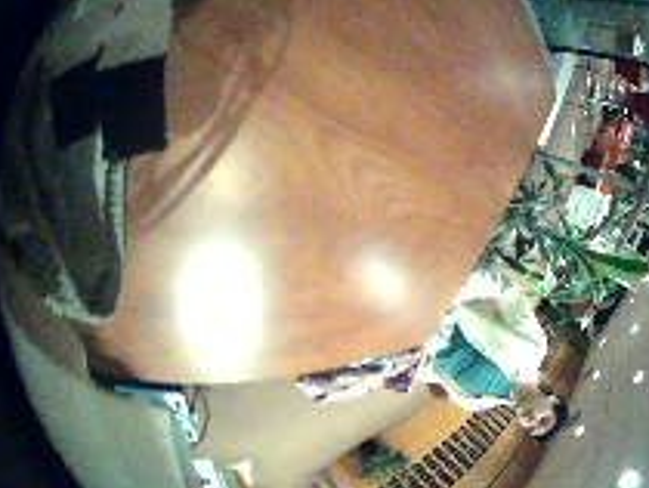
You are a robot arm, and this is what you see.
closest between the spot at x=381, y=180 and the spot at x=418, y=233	the spot at x=381, y=180
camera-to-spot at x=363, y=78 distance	0.160 m
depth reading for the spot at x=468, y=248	0.344 m
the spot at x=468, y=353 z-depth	0.725 m
